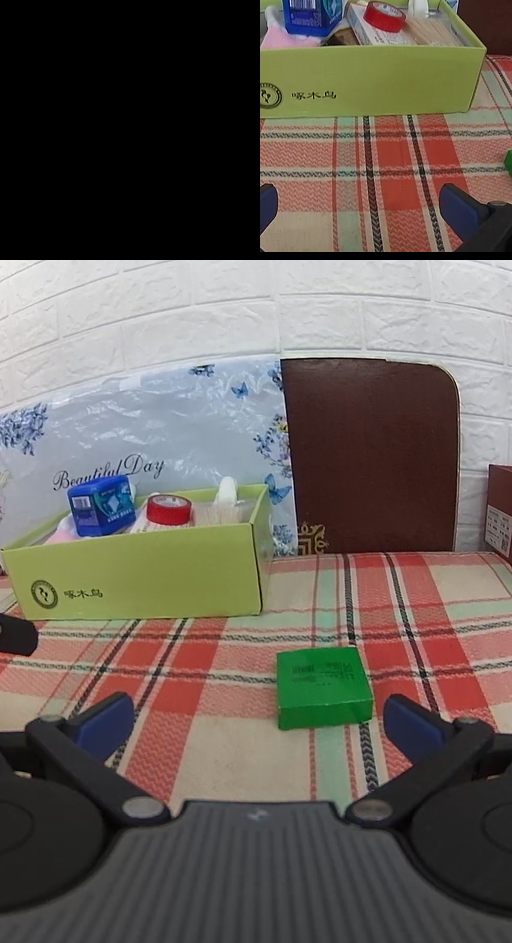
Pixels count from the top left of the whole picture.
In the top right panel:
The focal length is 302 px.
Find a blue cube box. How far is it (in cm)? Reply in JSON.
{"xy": [311, 10], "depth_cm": 30.5}
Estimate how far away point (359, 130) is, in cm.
31.9
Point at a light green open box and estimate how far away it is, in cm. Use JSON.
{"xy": [350, 79], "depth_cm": 30.1}
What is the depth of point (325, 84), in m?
0.304
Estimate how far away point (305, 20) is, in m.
0.315
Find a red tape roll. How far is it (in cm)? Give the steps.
Location: (384, 16)
Endpoints: (365, 10), (405, 24)
Size in pixels = sqrt((405 - 365)^2 + (24 - 10)^2) = 42 px
True size ≈ 4.8 cm
Depth = focal length * true size / size in pixels = 302 * 4.8 / 42 = 34.5 cm
